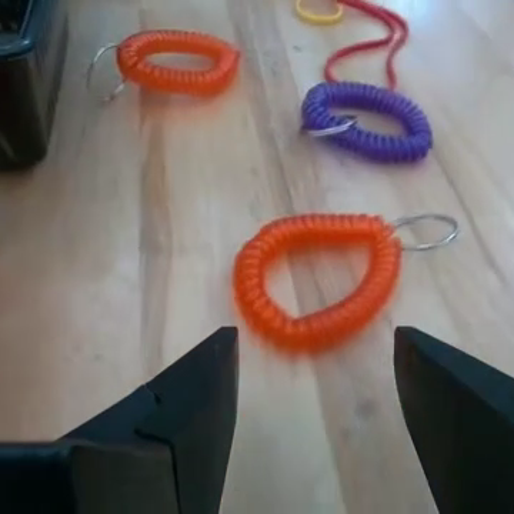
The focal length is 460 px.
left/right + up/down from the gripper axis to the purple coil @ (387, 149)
The sideways and vertical offset from the gripper's axis to the purple coil @ (387, 149) is 3.5 cm to the right and 3.5 cm up.

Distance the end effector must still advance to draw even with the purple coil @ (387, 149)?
Something like 8.9 cm.

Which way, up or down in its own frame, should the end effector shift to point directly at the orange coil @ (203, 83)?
In the gripper's own frame, the vertical direction toward the orange coil @ (203, 83) is up.

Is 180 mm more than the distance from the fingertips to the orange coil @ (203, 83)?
yes

